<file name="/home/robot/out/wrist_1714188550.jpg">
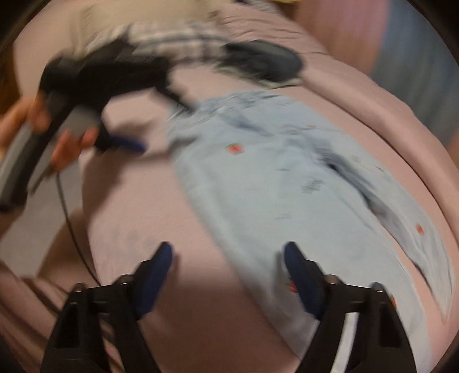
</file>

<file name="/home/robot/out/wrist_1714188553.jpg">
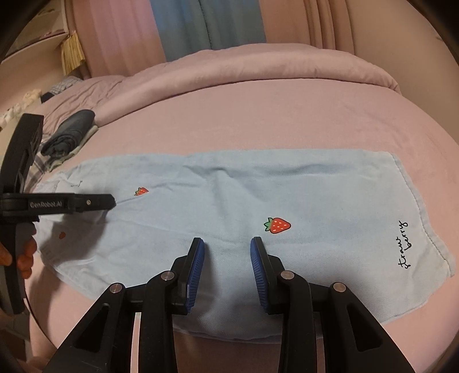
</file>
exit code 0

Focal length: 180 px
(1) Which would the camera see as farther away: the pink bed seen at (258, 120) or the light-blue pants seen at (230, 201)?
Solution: the pink bed
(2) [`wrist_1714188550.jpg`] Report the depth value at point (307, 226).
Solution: about 0.170m
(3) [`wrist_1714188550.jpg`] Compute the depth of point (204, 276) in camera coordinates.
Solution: about 0.137m
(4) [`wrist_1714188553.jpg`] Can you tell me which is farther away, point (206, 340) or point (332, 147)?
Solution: point (332, 147)
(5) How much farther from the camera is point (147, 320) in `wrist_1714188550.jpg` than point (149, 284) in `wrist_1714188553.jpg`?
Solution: 0.038m
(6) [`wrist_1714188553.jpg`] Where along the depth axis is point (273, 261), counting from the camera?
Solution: about 0.091m
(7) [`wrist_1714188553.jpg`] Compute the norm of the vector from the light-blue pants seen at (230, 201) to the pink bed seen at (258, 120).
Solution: about 0.163m
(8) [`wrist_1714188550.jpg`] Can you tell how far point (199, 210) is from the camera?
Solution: about 0.178m
